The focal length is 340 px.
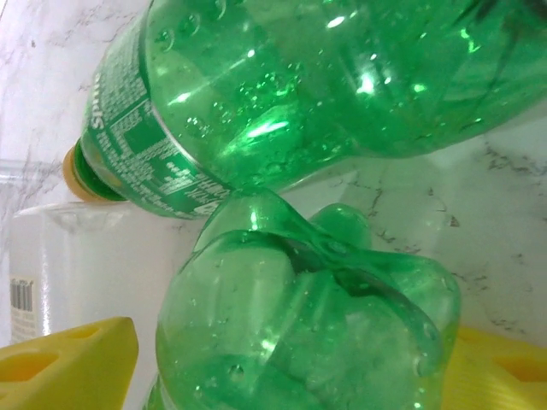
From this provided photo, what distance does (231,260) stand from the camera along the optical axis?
6.7cm

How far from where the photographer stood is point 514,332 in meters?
0.081

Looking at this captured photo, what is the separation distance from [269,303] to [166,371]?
26 mm

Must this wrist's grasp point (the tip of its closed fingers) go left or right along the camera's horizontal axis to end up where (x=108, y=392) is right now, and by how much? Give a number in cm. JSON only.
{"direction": "left", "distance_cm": 4.0}

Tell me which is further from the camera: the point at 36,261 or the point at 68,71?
the point at 68,71

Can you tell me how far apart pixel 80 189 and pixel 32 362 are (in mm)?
82

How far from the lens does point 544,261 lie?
7.8 centimetres

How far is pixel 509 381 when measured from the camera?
6.0cm

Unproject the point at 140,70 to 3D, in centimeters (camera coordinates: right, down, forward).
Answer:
(-2.9, -3.0, 7.3)

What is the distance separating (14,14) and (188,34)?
0.377 metres

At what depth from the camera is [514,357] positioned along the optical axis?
2.77 inches

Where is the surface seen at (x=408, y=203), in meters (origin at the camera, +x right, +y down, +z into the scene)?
(0.039, -0.001, 0.097)

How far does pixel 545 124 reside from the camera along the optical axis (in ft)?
0.254

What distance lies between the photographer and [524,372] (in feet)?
0.230

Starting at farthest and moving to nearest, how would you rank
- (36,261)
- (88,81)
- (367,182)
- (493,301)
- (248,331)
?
(88,81) > (36,261) > (367,182) > (493,301) > (248,331)

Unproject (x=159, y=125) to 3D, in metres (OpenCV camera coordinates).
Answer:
(-0.024, -0.018, 0.072)

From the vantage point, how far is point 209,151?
0.074 m

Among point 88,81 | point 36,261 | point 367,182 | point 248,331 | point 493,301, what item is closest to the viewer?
point 248,331

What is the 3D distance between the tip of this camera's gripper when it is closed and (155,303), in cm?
10.3

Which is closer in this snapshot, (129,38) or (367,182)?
(129,38)

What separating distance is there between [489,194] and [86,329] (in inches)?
4.17

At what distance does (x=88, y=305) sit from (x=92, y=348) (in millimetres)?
71

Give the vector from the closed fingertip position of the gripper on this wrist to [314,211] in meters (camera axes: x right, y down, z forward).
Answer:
(0.013, -0.035, 0.023)

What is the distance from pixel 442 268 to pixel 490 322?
0.017 m

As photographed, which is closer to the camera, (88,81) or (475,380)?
(475,380)

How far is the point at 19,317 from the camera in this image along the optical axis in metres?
0.131

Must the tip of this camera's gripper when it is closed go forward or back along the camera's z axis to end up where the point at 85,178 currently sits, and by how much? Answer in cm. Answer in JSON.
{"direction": "forward", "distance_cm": 3.7}
